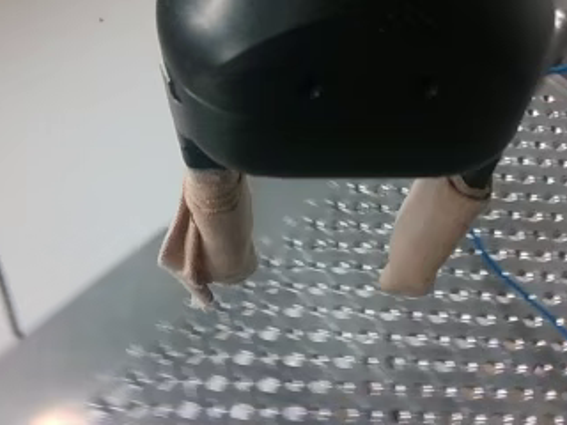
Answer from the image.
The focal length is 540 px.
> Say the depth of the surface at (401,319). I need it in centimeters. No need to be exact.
31
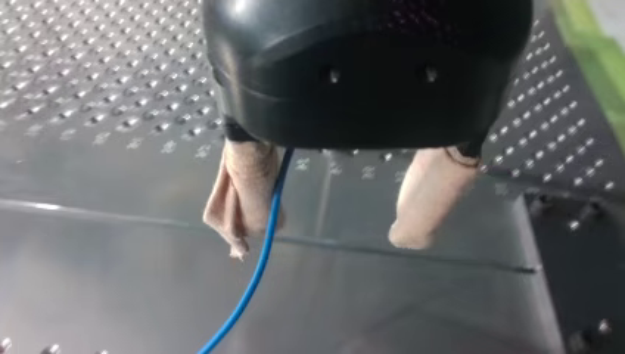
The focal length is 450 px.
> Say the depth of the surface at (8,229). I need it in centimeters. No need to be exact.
22
